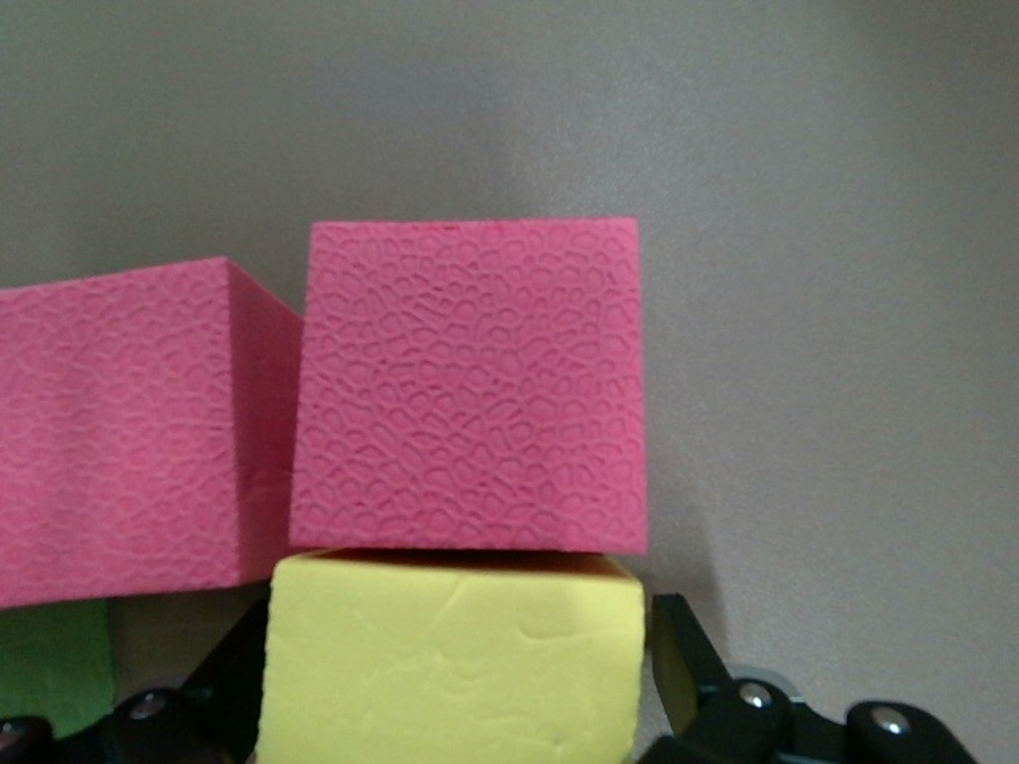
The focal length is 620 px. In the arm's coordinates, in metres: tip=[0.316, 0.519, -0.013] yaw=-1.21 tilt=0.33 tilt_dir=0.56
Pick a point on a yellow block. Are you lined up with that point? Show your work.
Yellow block: at (454, 659)
Spot straight below the gripper: (472, 608)
Error right in the picture ≈ 0.006 m, after correcting for the viewing angle (in raw pixels, the point is left of the landing spot)
Error up in the picture ≈ 0.002 m
Picture right, in the arm's axes = (cos(yaw), sin(yaw)) = (cos(-1.21), sin(-1.21)) = (0.353, -0.936)
Picture up, in the arm's axes = (-sin(yaw), cos(yaw)) = (0.936, 0.353)
Move = error right × picture right + error up × picture up = 0.006 × (0.353, -0.936) + 0.002 × (0.936, 0.353) = (0.004, -0.005) m
Goal = tip + move = (0.316, 0.519) + (0.004, -0.005) = (0.320, 0.514) m
Length of the move = √(0.004² + (-0.005)²) = 0.006 m
Lined up (within 0.02 m)? 0.006 < 0.02, so yes
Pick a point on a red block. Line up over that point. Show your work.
Red block: at (472, 382)
Spot straight below the gripper: (472, 608)
Error right in the picture ≈ 0.009 m
Error up in the picture ≈ 0.047 m
Picture right, in the arm's axes = (cos(yaw), sin(yaw)) = (cos(-1.21), sin(-1.21)) = (0.353, -0.936)
Picture up, in the arm's axes = (-sin(yaw), cos(yaw)) = (0.936, 0.353)
Move = error right × picture right + error up × picture up = 0.009 × (0.353, -0.936) + 0.047 × (0.936, 0.353) = (0.047, 0.008) m
Goal = tip + move = (0.316, 0.519) + (0.047, 0.008) = (0.363, 0.527) m
Length of the move = √(0.047² + 0.008²) = 0.048 m
Lined up already (within 0.02 m)? 0.048 ≥ 0.02, so no
